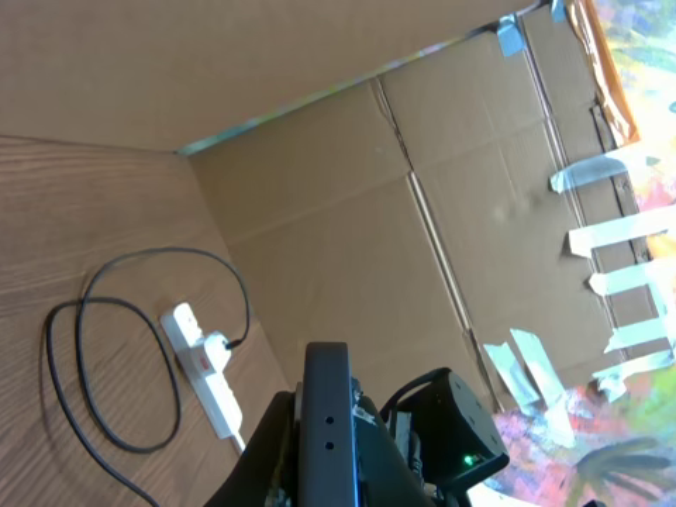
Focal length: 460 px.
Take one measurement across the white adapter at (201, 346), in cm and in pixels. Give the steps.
True size ≈ 20.4 cm
Opposite edges: (180, 304), (240, 424)
Apparent size = √((240 − 180)² + (424 − 304)²) = 134 px
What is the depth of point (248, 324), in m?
0.95
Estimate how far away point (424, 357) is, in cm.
106.0
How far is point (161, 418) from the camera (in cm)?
55.1
